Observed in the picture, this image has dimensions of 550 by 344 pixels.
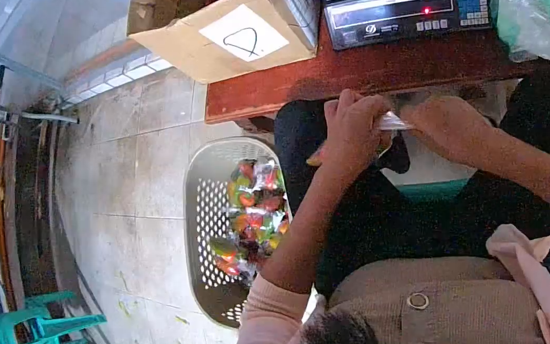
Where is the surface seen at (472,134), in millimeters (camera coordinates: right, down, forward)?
(216, -39, 306)

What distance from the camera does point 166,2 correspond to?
0.700 metres

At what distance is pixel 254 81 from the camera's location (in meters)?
0.747

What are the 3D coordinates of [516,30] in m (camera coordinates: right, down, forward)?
(0.439, -0.267, 0.434)

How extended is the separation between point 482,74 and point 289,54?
1.304ft

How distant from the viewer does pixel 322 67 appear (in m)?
0.654

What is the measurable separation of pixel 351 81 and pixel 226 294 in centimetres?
65.6

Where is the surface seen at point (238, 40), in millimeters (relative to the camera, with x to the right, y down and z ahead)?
(-80, -240, 570)

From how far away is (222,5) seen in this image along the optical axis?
0.474m

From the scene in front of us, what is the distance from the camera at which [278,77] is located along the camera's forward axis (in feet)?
2.338

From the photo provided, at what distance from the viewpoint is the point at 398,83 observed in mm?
585

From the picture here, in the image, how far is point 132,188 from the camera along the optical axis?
1538 millimetres

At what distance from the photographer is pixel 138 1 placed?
61.1 centimetres

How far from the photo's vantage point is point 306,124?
1.977ft
